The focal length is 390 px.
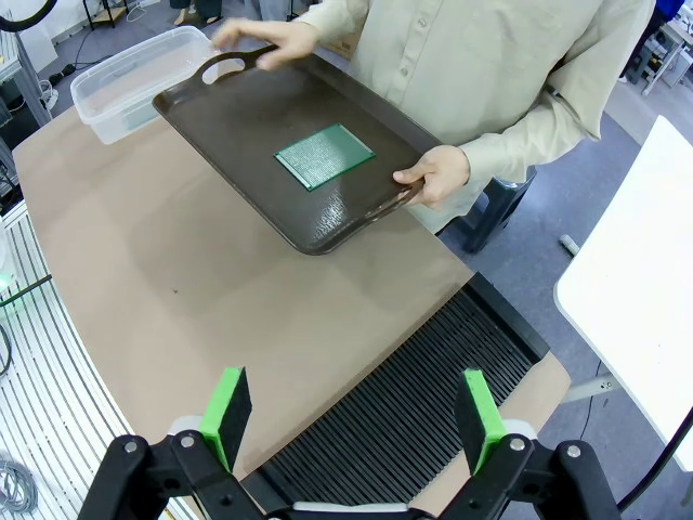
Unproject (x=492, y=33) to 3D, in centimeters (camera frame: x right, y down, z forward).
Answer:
(20.1, -32.5, 44.9)

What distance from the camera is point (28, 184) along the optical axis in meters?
0.641

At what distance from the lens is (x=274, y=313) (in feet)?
1.963

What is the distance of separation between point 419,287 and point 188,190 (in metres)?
0.450

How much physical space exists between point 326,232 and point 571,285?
1.718ft

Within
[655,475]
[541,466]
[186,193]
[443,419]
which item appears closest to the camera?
[541,466]

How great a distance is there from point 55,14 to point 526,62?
3454 millimetres

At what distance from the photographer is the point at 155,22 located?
7.652ft

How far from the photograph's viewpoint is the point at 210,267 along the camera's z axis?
24.31 inches

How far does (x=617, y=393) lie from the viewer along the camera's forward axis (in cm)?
145.6

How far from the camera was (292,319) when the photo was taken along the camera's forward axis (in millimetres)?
598

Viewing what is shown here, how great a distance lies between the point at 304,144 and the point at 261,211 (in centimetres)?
13.7

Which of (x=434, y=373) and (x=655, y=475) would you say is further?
(x=655, y=475)

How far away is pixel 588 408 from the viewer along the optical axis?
4.662 feet

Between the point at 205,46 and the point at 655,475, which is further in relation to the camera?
the point at 655,475

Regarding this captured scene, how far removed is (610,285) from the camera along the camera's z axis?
703 millimetres

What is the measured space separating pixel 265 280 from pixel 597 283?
65.6 centimetres

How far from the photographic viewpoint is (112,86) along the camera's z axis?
752mm

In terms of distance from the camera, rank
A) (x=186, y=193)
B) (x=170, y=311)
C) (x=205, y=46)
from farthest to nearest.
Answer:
1. (x=205, y=46)
2. (x=186, y=193)
3. (x=170, y=311)

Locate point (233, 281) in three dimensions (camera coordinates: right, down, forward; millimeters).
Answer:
(-183, 21, 612)

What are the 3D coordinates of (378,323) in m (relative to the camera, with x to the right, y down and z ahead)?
(0.049, 0.087, 0.610)

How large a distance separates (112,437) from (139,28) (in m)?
2.965

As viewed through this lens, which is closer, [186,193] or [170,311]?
[170,311]
